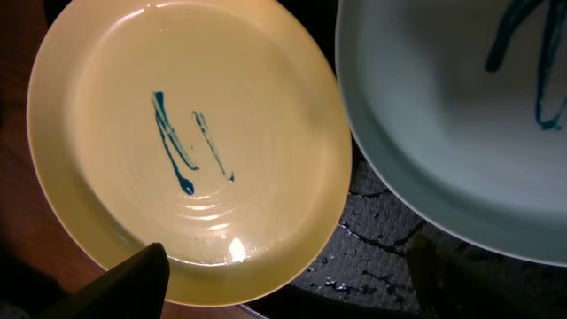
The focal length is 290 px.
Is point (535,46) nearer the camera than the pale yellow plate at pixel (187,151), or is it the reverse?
Point (535,46) is the nearer one.
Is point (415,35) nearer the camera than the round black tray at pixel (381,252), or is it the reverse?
Point (415,35) is the nearer one.
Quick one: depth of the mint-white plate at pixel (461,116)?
About 13.1 centimetres from the camera.
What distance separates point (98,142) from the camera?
Estimated at 18.1 centimetres.
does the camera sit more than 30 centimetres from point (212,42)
no
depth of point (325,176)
Somewhere near 15.3 centimetres.
